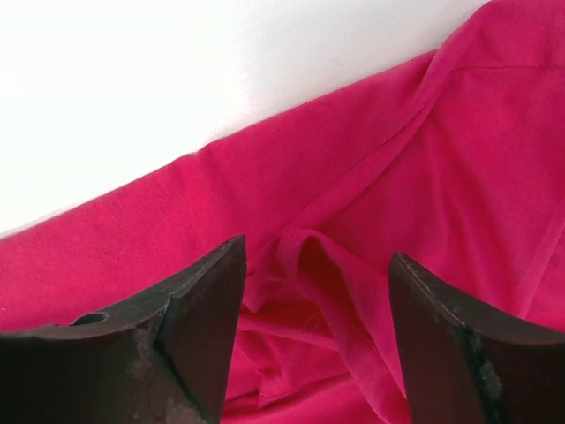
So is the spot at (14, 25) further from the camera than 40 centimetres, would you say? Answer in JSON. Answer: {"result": false}
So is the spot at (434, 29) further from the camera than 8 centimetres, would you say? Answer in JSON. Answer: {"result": true}
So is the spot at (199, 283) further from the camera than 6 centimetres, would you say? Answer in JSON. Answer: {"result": true}
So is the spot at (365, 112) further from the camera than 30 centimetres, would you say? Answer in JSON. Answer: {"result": false}
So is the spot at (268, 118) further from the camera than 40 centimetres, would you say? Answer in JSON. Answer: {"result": false}
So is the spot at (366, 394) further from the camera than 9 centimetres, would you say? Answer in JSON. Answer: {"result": true}
